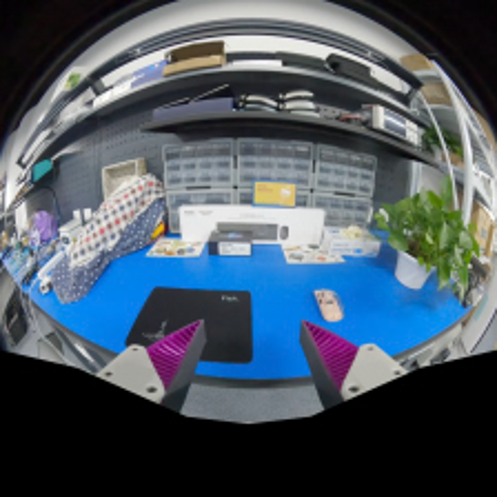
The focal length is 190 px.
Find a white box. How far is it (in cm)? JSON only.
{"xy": [198, 222], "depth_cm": 70.4}
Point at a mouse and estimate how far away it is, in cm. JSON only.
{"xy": [329, 302], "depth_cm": 41.4}
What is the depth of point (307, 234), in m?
0.706
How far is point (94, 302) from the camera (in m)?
0.391
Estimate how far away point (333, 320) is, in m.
0.371
